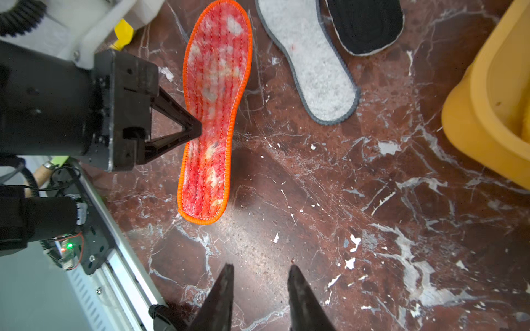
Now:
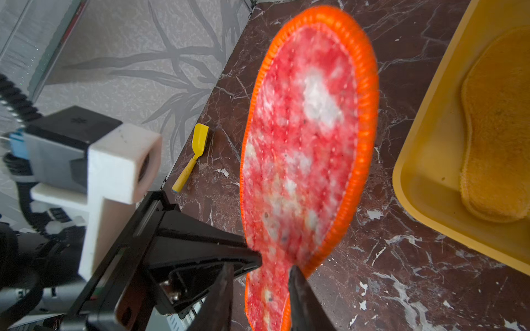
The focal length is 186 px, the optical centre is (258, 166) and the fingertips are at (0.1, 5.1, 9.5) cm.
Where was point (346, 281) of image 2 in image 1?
[331, 233]
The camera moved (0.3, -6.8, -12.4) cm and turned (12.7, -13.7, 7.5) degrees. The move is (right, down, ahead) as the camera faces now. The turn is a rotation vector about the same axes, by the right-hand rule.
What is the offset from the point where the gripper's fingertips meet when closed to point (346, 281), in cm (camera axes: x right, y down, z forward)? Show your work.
Match in image 1: (331, 233)
Lens distortion: small
With the camera's turn undone = (331, 233) rotated by (-12.7, 13.7, -7.5) degrees = (417, 283)
Disparity in x = 417 - 346 = 71 px
Pixels from centre = 417 - 258 = 159 px
Depth = (focal length * move right - pixels from centre * move ahead) / disparity = (186 * 0.3 - 159 * (-12.4)) / 71 = (55.8 - (-1971.6)) / 71 = 2027.4 / 71 = 28.6 cm
Right of the camera ~ 13.5 cm
Down from the camera ~ 16.5 cm
Offset = (right, down, depth) - fingertips = (13.5, 16.5, 28.6) - (0.1, 5.1, 9.5) = (13.4, 11.4, 19.1) cm
Would closing now pinch that exact spot? no
